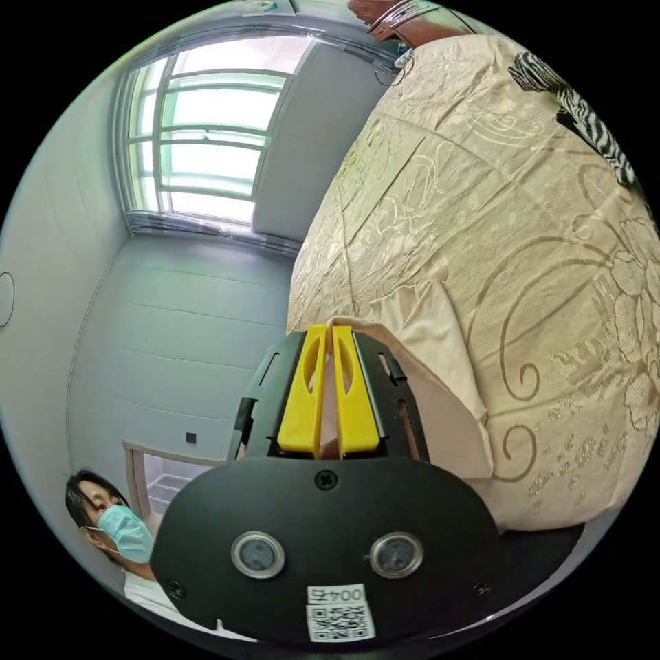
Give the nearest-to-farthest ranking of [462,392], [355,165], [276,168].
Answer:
[462,392] < [355,165] < [276,168]

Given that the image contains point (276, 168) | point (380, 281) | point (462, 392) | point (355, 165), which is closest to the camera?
point (462, 392)

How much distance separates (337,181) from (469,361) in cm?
145.3

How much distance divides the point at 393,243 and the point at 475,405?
1.591 ft

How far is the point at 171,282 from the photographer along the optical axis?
2002 millimetres

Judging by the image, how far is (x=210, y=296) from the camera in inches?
87.42

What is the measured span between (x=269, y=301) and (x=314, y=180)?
167.1 centimetres

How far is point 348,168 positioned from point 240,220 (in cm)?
216.0

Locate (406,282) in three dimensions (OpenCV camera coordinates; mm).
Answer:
(191, -141, 461)

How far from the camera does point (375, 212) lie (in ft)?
2.077

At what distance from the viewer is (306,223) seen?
237.6 cm

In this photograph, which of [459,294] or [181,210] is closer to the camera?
[459,294]

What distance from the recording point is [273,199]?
199.1cm

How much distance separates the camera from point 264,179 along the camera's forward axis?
1730 millimetres

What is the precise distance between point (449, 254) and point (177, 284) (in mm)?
2936

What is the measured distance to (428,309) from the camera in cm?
38.1

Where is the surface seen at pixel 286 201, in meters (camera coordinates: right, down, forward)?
(-0.578, -1.706, 2.029)

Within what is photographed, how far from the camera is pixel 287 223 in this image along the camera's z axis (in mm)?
2369

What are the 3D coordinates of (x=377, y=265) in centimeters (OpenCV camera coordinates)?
(14.7, -23.4, 59.7)

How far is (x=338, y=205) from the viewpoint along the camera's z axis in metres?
1.038

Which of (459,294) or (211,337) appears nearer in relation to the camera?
(459,294)

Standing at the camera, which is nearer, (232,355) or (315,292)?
(315,292)

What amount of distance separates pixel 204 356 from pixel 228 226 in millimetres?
1915
